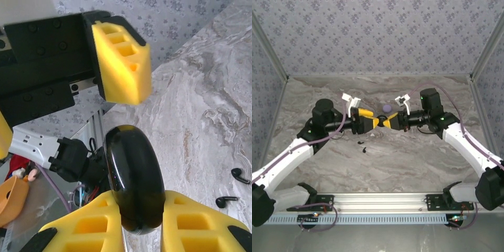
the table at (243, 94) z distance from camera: 393mm
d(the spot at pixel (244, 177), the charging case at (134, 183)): 308mm
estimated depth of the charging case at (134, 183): 72mm
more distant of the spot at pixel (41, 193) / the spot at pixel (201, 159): The spot at pixel (41, 193)
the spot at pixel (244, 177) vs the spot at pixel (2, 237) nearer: The spot at pixel (244, 177)
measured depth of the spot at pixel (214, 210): 70mm
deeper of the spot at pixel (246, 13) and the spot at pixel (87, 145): The spot at pixel (87, 145)
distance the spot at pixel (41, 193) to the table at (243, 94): 680mm
